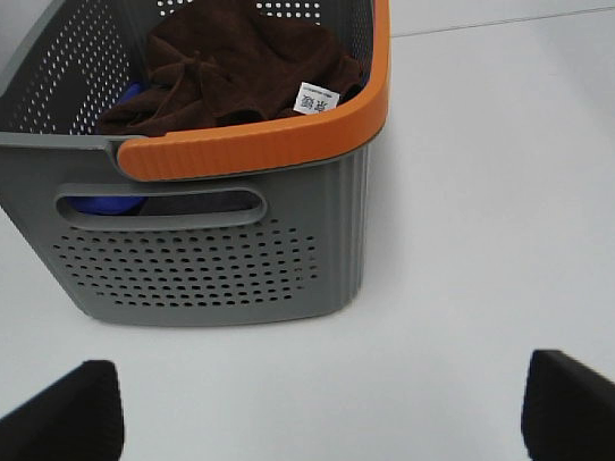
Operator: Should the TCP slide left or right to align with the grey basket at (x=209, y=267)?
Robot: Left.
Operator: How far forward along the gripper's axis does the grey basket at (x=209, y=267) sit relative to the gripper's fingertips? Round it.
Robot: 24cm.
